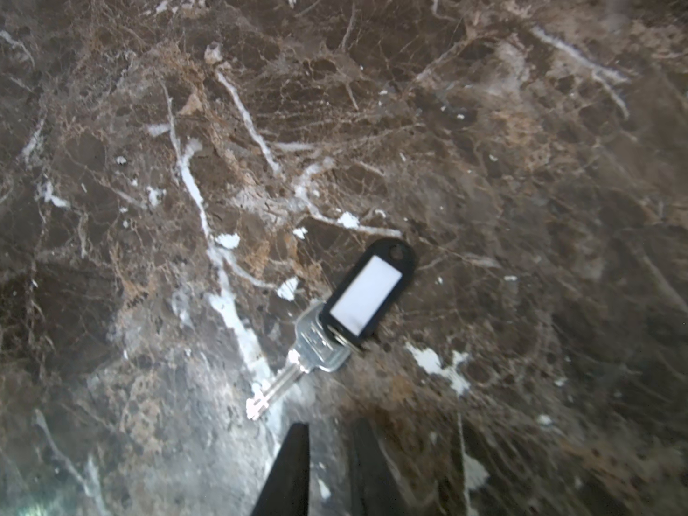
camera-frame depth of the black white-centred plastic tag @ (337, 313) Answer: It's roughly 12.6 centimeters from the lens.
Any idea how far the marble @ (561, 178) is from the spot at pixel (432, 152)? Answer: I'd say 5.3 centimeters.
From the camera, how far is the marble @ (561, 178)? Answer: About 13.4 centimeters.
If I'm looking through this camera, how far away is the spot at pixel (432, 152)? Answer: Somewhere near 14.7 centimeters.
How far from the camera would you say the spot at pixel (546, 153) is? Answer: 13.9 centimeters or so.
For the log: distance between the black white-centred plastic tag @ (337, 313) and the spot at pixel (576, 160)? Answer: About 11.6 centimeters, straight-line.
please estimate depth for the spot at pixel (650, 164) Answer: Roughly 13.1 centimeters from the viewpoint.
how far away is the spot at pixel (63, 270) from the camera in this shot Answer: Close to 15.8 centimeters.
